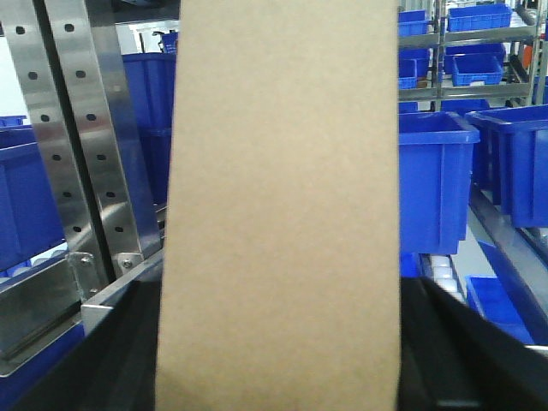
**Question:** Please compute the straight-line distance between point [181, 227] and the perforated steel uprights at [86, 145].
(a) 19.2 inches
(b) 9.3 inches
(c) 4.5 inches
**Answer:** (a)

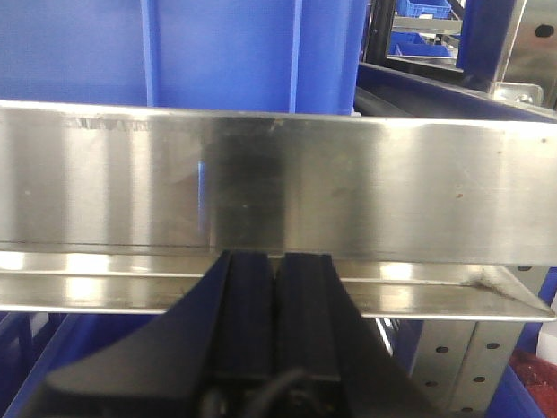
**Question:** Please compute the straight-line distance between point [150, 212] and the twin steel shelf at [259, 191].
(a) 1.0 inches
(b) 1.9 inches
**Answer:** (b)

